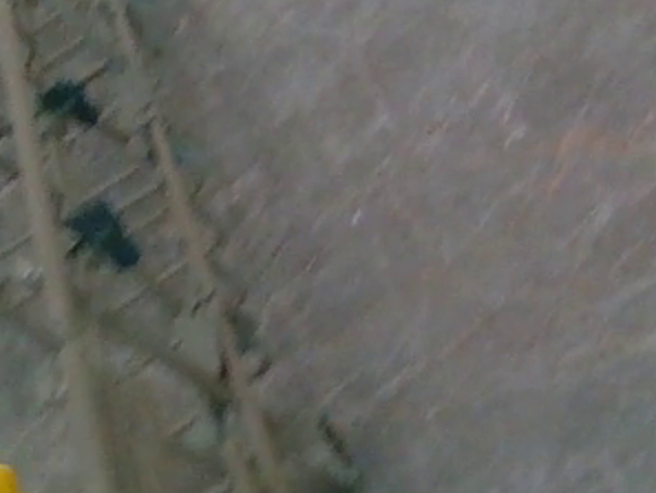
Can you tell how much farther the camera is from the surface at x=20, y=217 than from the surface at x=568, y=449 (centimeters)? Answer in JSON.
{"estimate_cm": 16.6}
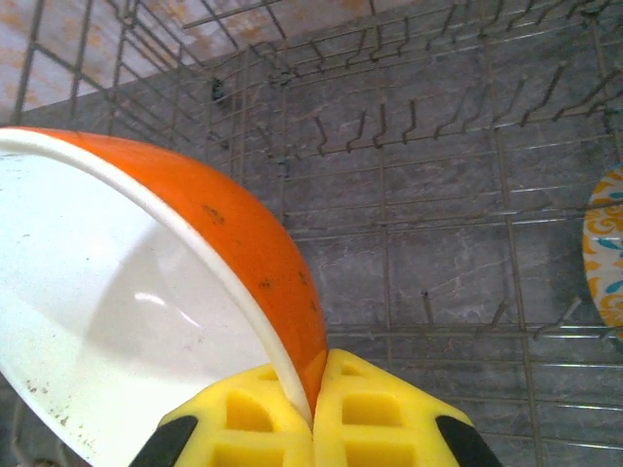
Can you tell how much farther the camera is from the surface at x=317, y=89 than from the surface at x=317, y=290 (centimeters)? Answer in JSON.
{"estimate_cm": 6.5}
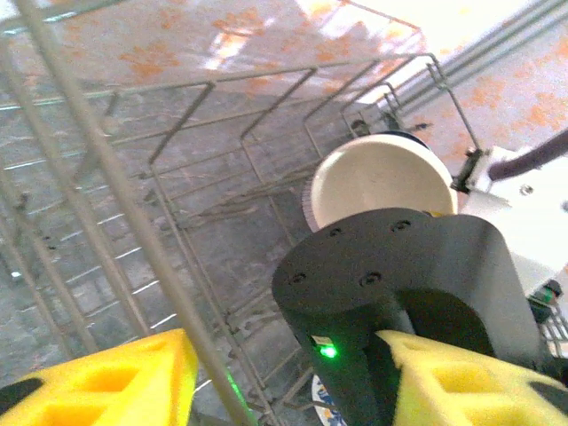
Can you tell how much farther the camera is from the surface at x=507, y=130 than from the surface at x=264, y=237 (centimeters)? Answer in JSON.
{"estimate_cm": 15.8}
